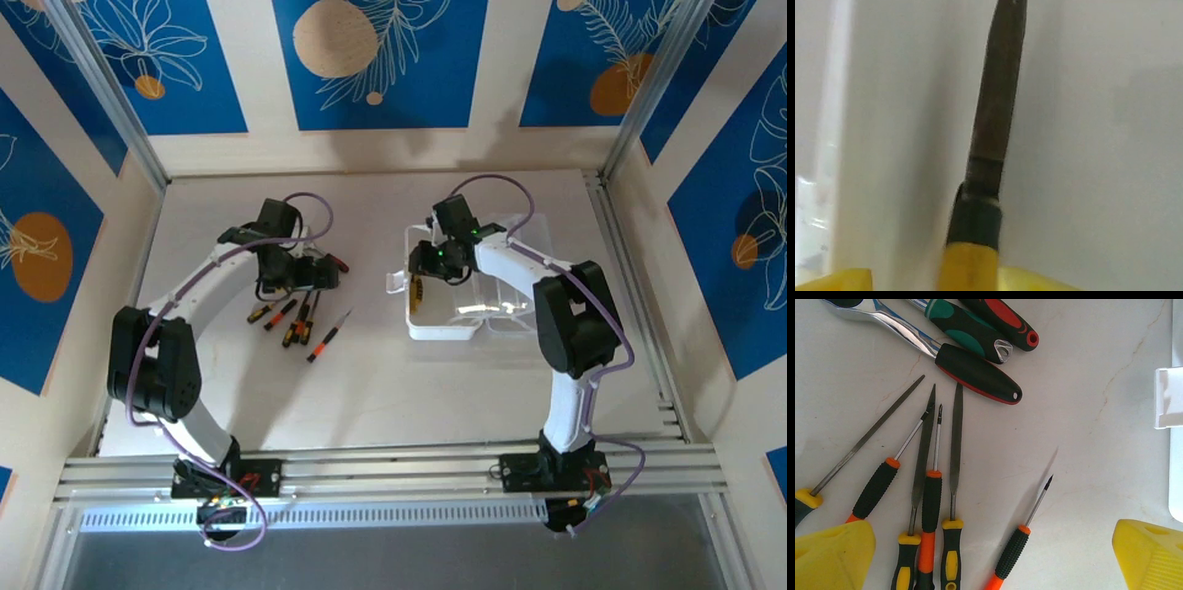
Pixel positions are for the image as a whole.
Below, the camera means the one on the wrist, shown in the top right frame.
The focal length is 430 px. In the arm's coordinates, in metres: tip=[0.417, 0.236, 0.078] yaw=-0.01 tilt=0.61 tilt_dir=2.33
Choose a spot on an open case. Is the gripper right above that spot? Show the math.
Open case: pixel (842, 37)
Going straight down, the gripper lands at: (945, 281)
Gap right in the picture ≈ -0.016 m
Gap up in the picture ≈ 0.054 m
Picture right, in the arm's axes = (cos(yaw), sin(yaw)) = (cos(-0.01), sin(-0.01)) = (1.000, -0.010)
Picture up, in the arm's axes = (-sin(yaw), cos(yaw)) = (0.010, 1.000)
Move = gap right * picture right + gap up * picture up = -0.016 * (1.000, -0.010) + 0.054 * (0.010, 1.000) = (-0.015, 0.054) m
Goal = tip + move = (0.417, 0.236) + (-0.015, 0.054) = (0.402, 0.290) m
Distance to move = sqrt((-0.015)^2 + 0.054^2) = 0.056 m
Lined up (within 0.02 m)? 0.056 >= 0.02, so no
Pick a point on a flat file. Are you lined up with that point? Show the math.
Flat file: pixel (1002, 69)
Going straight down, the gripper lands at: (945, 281)
Gap right in the picture ≈ 0.006 m
Gap up in the picture ≈ 0.050 m
Picture right, in the arm's axes = (cos(yaw), sin(yaw)) = (cos(-0.01), sin(-0.01)) = (1.000, -0.010)
Picture up, in the arm's axes = (-sin(yaw), cos(yaw)) = (0.010, 1.000)
Move = gap right * picture right + gap up * picture up = 0.006 * (1.000, -0.010) + 0.050 * (0.010, 1.000) = (0.007, 0.050) m
Goal = tip + move = (0.417, 0.236) + (0.007, 0.050) = (0.424, 0.286) m
Distance to move = sqrt(0.007^2 + 0.050^2) = 0.050 m
Lined up (within 0.02 m)? 0.050 >= 0.02, so no
